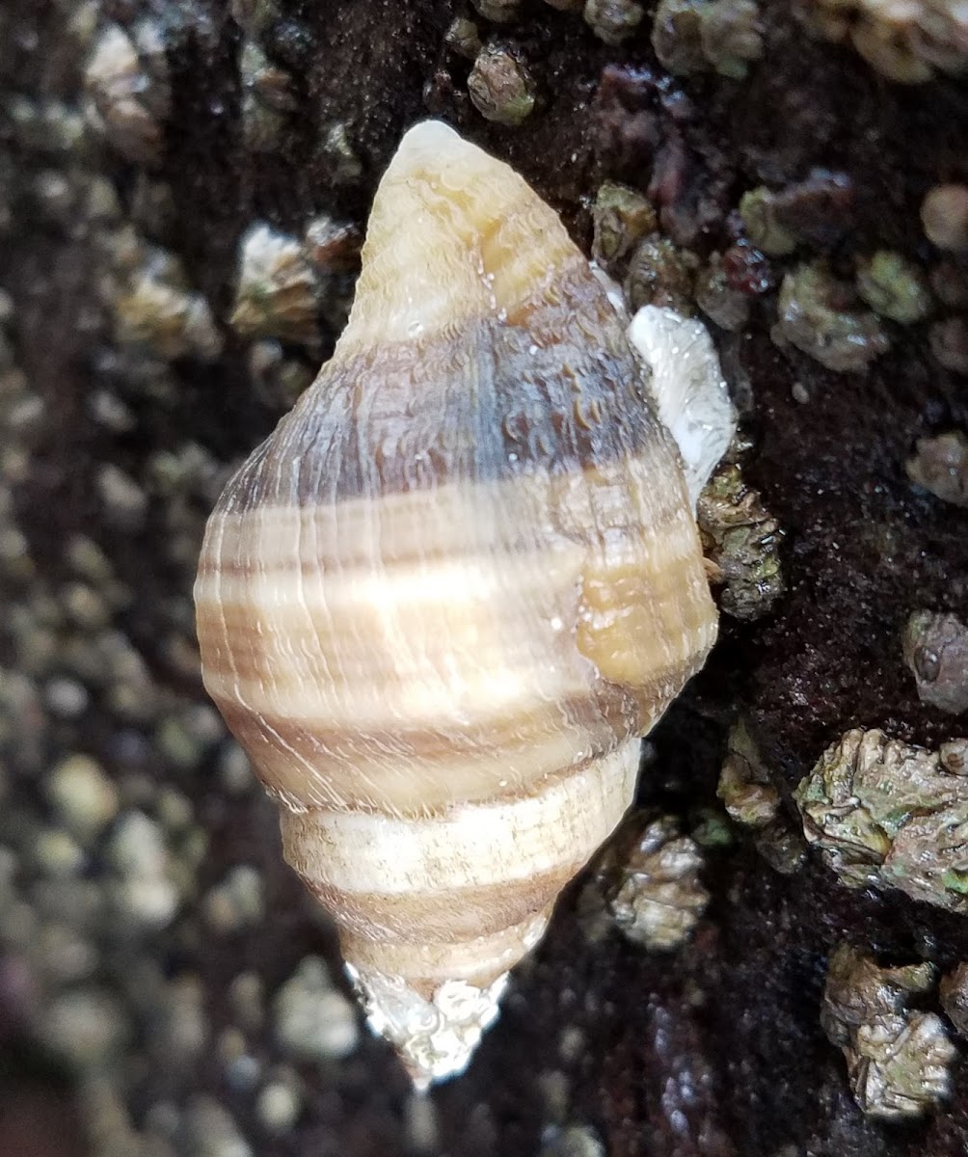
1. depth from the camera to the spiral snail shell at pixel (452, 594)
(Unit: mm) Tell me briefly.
Depth: 40 mm.
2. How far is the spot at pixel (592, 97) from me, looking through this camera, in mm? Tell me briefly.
Roughly 47 mm.
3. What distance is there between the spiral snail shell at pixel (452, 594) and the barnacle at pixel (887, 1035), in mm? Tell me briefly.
Looks like 22 mm.
